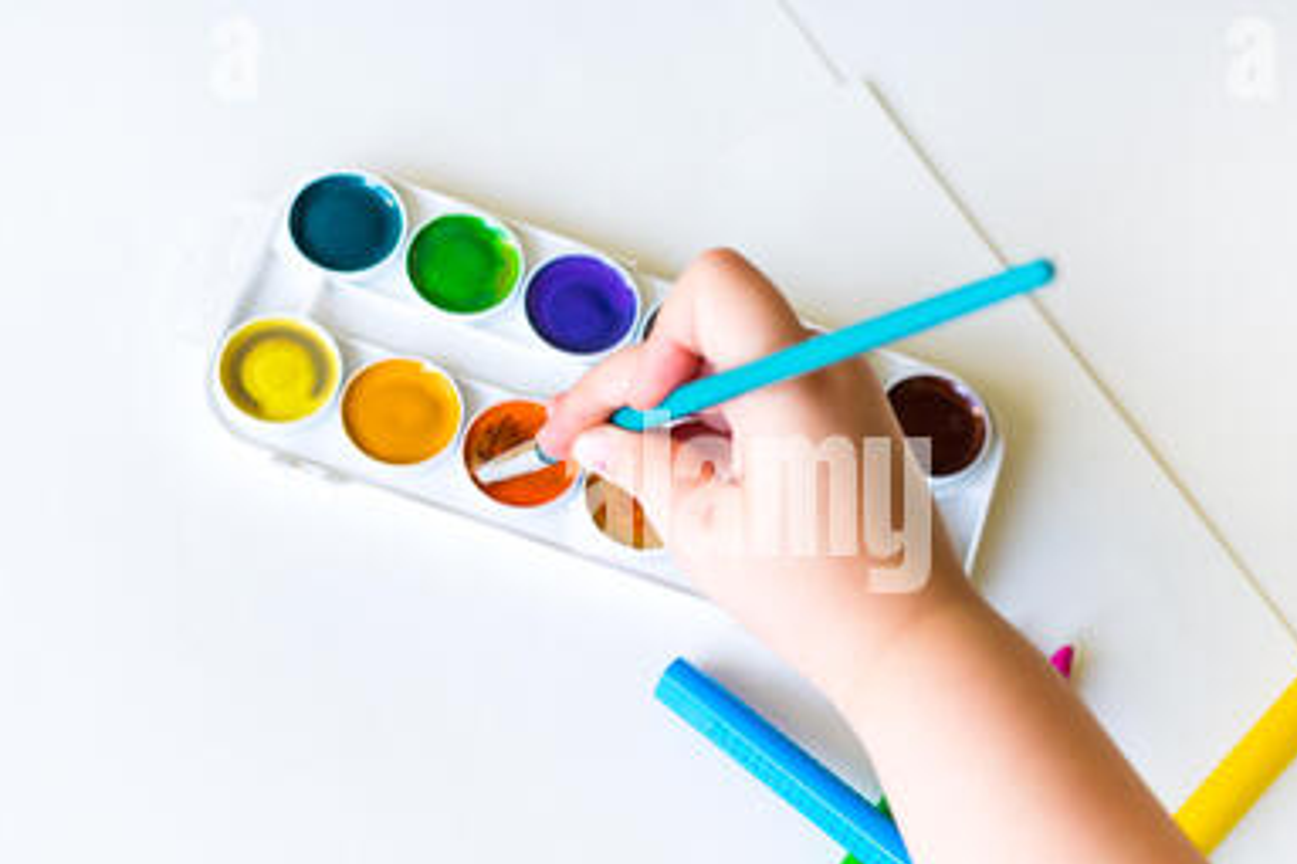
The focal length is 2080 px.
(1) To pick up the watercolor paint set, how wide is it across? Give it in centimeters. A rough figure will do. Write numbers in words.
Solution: eight centimetres
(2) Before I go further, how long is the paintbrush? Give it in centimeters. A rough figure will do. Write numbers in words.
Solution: thirteen centimetres
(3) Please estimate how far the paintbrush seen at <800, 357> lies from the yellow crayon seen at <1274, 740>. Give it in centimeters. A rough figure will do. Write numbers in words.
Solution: twenty-one centimetres
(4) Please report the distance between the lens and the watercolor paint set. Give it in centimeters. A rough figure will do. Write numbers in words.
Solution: fifty-eight centimetres
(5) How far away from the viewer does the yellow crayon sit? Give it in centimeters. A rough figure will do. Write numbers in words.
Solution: fifty-seven centimetres
